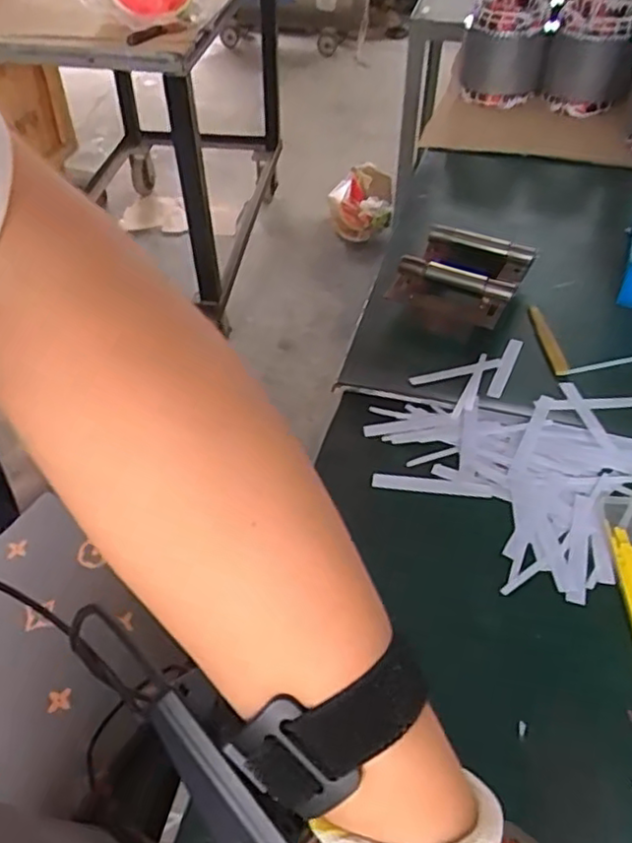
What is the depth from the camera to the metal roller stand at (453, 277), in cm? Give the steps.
Edge pixels: (399, 261), (515, 295)
True size parallel to the image plane ≈ 14.9 cm
Apparent size = √((515 − 399)² + (295 − 261)²) = 121 px
Focal length ≈ 650 px
Depth = focal length × true size / apparent size = 650 × 14.9 / 121 = 80.0 cm
